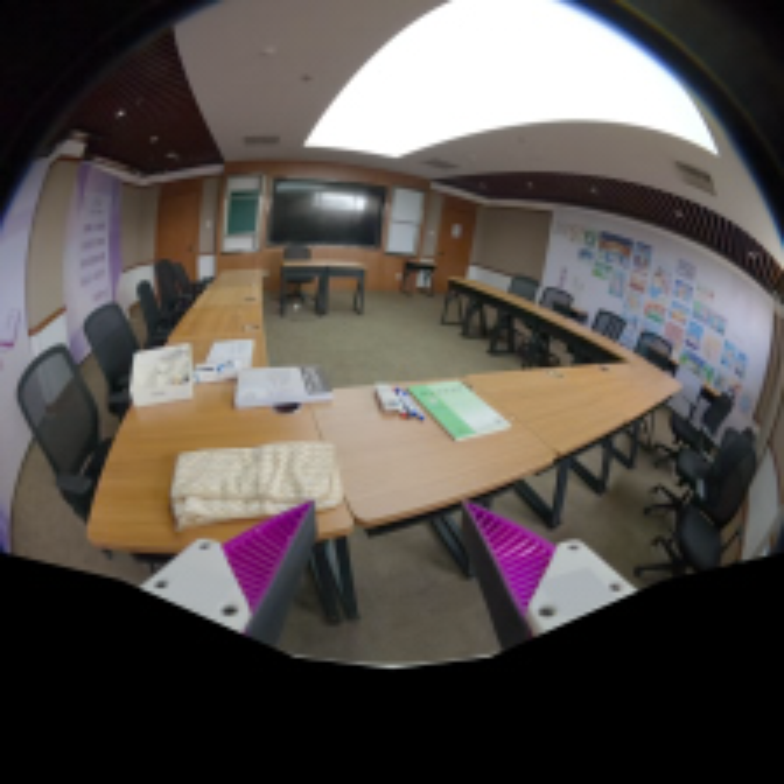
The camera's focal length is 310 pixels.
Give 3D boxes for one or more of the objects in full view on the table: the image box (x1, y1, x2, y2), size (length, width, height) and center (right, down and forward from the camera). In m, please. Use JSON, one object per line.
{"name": "beige patterned cloth", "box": [172, 441, 343, 528], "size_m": [0.352, 0.179, 0.039], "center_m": [-0.271, 0.175, 0.540]}

